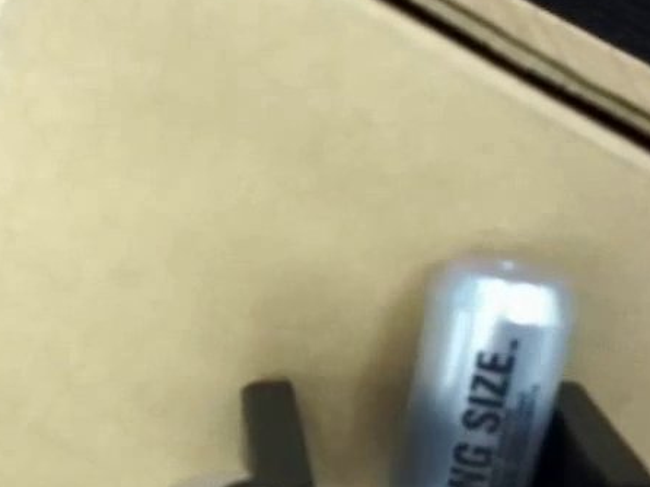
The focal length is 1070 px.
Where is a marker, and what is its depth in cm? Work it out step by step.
Position in the image: (480, 429)
Edge pixels: (403, 458), (530, 482)
Size in the image = sqrt((530 - 403)^2 + (482 - 458)^2) = 129 px
Real size ≈ 1.9 cm
Distance = focal length * real size / size in the image = 1070 * 1.9 / 129 = 15.8 cm
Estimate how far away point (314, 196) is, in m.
0.160
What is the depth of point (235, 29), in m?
0.152
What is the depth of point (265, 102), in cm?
15.6
